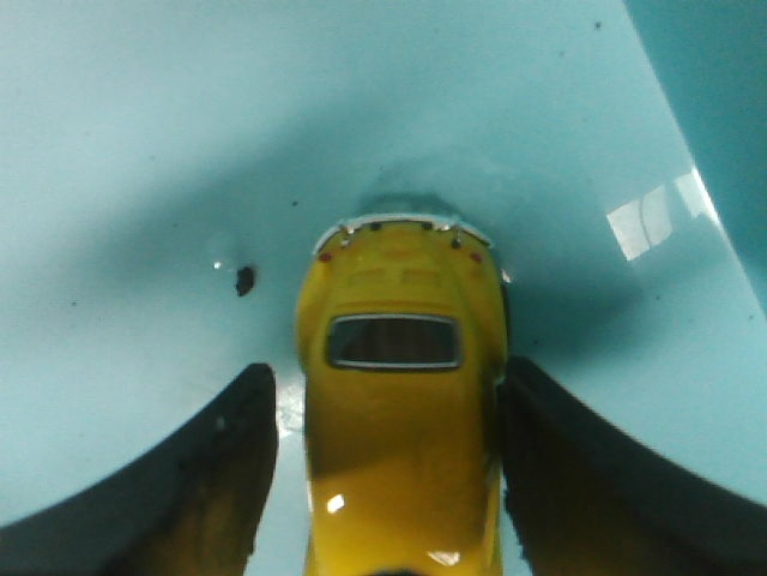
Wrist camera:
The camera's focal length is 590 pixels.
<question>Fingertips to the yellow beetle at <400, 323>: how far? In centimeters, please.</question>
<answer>Approx. 2.4 cm</answer>
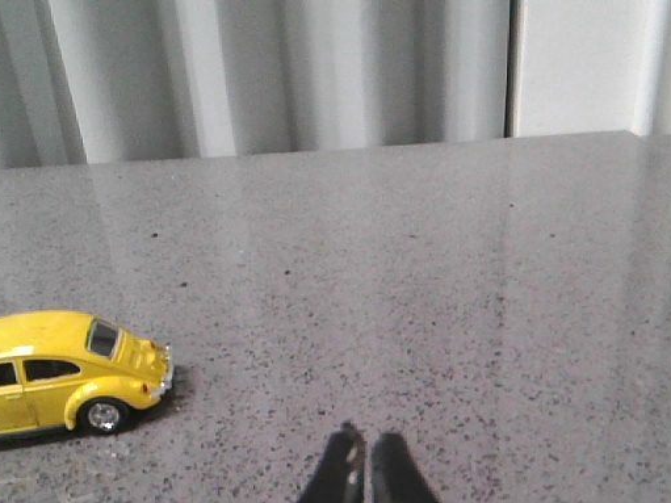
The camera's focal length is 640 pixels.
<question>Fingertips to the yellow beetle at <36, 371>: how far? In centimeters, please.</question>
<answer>Approx. 17.7 cm</answer>
